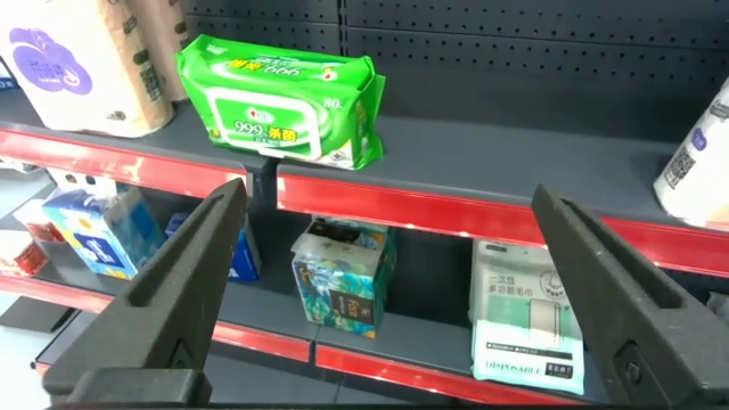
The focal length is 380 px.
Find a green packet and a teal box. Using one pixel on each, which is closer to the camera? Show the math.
Green packet: pixel (287, 101), depth: about 34.4 cm
Teal box: pixel (343, 265), depth: about 56.4 cm
Compare the depths: 34.4 < 56.4
Answer: green packet
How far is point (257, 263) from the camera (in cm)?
78.1
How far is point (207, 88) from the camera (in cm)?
36.5
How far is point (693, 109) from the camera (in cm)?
48.4
